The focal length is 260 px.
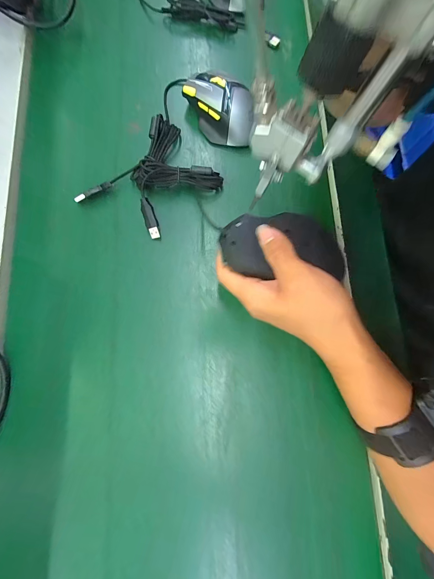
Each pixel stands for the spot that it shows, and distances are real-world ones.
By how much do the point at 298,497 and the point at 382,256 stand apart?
11.47 inches

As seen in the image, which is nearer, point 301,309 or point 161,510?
point 301,309

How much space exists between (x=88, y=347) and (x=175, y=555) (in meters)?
0.241

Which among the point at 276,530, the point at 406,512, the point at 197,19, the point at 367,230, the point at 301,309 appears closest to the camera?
the point at 301,309

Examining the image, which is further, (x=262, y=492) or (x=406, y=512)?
(x=262, y=492)

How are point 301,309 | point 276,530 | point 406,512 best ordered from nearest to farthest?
point 301,309
point 406,512
point 276,530

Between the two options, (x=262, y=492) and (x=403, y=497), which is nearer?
(x=403, y=497)

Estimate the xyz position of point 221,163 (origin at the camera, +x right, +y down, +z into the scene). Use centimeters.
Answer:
(0.5, -16.8, 34.9)

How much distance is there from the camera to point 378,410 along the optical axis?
0.678 ft

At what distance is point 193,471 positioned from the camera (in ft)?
0.942

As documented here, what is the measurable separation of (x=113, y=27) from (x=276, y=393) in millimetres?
555

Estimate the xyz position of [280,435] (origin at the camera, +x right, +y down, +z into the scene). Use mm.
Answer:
(71, 161, 289)

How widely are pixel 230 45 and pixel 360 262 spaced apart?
1.265 feet

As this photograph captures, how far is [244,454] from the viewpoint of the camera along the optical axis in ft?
0.940

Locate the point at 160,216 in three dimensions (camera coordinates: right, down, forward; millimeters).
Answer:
(-74, -95, 341)

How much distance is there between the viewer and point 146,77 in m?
0.388

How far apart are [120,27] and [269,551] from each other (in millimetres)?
696

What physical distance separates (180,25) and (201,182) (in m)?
0.292

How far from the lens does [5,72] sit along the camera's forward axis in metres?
0.378

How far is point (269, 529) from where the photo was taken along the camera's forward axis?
0.901 ft

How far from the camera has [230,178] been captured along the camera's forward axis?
34.6 centimetres

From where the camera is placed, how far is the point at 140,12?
407mm

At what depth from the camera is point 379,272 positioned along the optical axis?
0.323m
